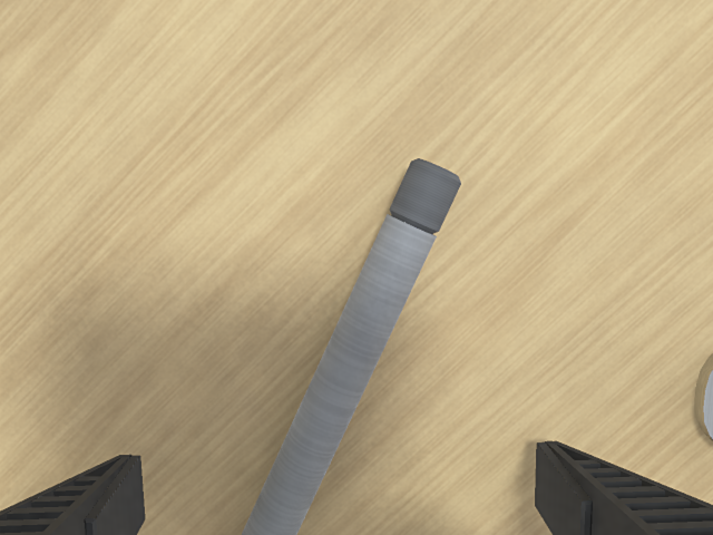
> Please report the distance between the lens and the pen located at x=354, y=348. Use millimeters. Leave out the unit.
112
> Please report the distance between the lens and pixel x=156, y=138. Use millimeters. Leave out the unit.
116
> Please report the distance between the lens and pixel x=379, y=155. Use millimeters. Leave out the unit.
117
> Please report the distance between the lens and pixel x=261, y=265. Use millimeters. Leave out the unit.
120
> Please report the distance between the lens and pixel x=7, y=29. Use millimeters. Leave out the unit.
113
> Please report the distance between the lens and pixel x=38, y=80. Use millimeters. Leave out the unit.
114
